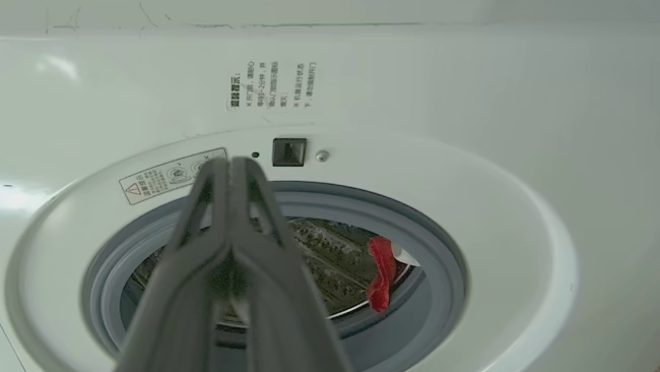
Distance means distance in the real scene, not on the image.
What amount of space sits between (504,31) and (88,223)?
30.0 centimetres

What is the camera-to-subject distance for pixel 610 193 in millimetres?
381

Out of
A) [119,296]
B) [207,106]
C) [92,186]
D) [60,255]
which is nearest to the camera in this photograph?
[207,106]

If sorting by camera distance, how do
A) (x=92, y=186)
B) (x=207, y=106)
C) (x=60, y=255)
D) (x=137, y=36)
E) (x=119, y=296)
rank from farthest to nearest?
1. (x=119, y=296)
2. (x=60, y=255)
3. (x=92, y=186)
4. (x=207, y=106)
5. (x=137, y=36)

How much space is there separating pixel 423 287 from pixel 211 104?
335mm

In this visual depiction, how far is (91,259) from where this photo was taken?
1.255 feet

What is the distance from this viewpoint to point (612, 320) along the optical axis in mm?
504

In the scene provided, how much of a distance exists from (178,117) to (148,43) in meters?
0.049

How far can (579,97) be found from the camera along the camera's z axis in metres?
0.316

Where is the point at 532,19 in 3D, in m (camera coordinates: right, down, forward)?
(0.104, -0.088, 0.282)

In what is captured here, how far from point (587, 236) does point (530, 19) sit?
19.3cm

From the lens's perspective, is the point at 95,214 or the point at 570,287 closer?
the point at 95,214

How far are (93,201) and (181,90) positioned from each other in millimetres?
130

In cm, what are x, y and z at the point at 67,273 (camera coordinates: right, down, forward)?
(-21.7, 7.5, 39.0)

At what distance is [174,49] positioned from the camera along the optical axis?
9.79 inches

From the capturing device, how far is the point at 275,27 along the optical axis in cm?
25.4

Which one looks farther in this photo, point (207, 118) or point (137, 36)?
point (207, 118)

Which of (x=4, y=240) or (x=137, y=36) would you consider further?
(x=4, y=240)

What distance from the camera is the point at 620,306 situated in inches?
19.20

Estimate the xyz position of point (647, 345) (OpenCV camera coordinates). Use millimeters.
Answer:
(295, 149, 549)

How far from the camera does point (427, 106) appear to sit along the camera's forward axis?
302mm

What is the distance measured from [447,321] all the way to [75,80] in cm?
39.8

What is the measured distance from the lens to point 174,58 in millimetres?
252
